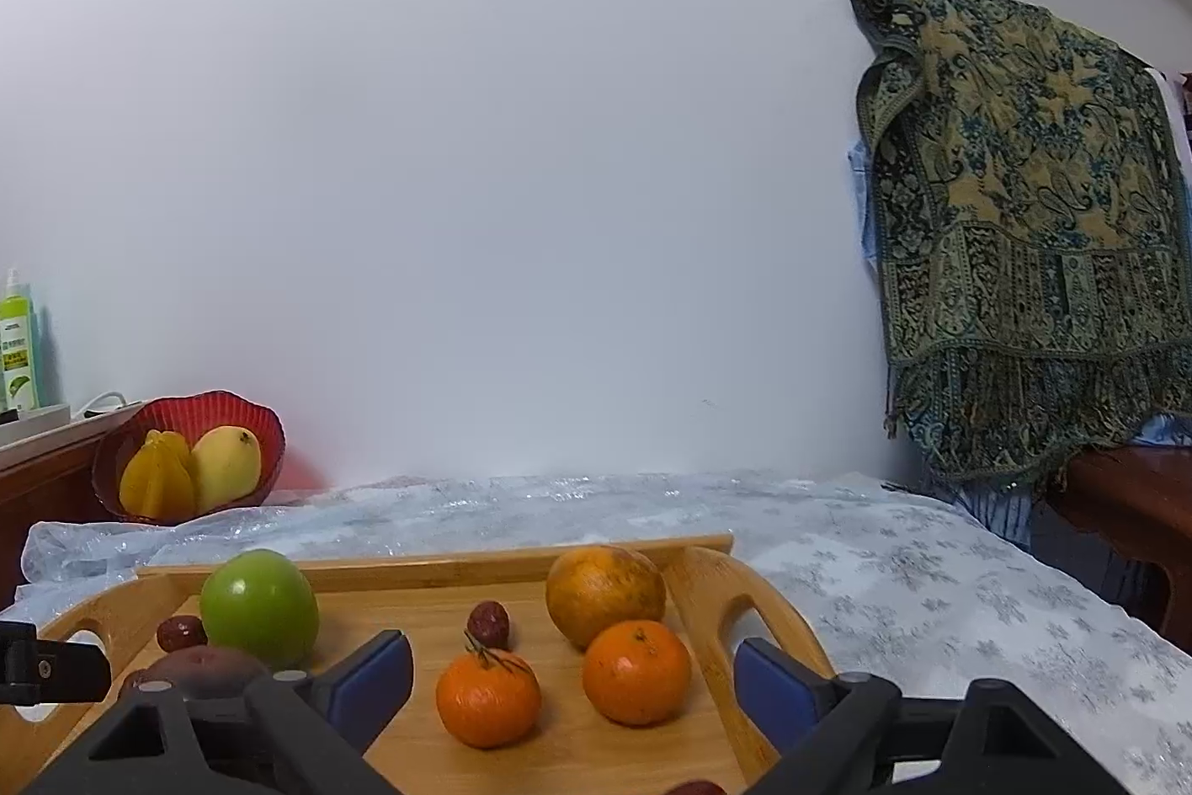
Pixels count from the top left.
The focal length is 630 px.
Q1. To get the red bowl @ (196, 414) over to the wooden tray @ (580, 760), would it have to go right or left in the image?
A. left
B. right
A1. B

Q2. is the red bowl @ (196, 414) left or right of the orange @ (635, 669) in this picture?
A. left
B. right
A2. A

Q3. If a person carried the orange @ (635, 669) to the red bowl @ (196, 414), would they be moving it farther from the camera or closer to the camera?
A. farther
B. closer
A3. A

